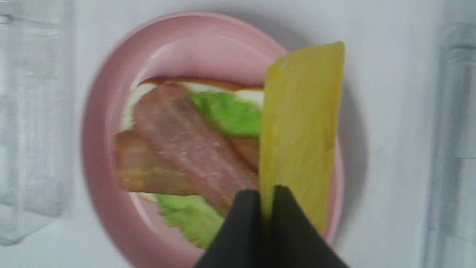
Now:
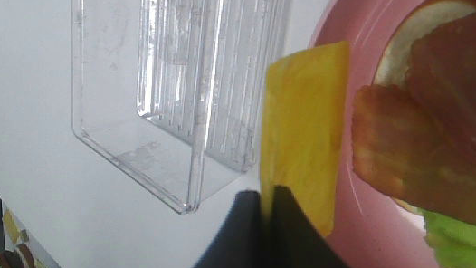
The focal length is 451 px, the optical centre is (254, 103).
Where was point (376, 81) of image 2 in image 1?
[122, 128]
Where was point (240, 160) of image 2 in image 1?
[54, 207]
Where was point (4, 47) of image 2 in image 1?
out of view
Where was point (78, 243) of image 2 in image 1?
out of view
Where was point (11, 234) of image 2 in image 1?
out of view
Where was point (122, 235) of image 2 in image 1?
out of view
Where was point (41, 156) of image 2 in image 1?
out of view
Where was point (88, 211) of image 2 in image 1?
out of view
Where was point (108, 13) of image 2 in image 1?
out of view
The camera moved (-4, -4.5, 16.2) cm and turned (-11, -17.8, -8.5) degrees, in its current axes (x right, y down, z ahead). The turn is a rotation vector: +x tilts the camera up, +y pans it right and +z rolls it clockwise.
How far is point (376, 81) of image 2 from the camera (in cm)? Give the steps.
In image 1: (122, 128)
Lens distortion: small
Corrected for the turn = (122, 128) rotated by (11, 17.8, 8.5) degrees = (269, 32)
Shift in x = 269 - 376 = -107 px
Pixels from centre = 269 - 254 = 15 px
Depth = (focal length · move right - pixels from centre · move ahead) / shift = (451 · (-4) - 15 · 16.2) / (-107) = (-1804 - 243) / (-107) = -2047 / (-107) = 19.1 cm
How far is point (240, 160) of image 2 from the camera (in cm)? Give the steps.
In image 1: (54, 207)
Lens distortion: small
Corrected for the turn = (54, 207) rotated by (11, 17.8, 8.5) degrees = (202, 96)
Shift in y = 96 - 160 = -64 px
Pixels from centre = 96 - 103 = -7 px
Depth = (focal length · move down - pixels from centre · move ahead) / shift = (451 · (-4.5) - (-7) · 16.2) / (-64) = (-2029.5 - (-113.4)) / (-64) = -1916.1 / (-64) = 29.9 cm
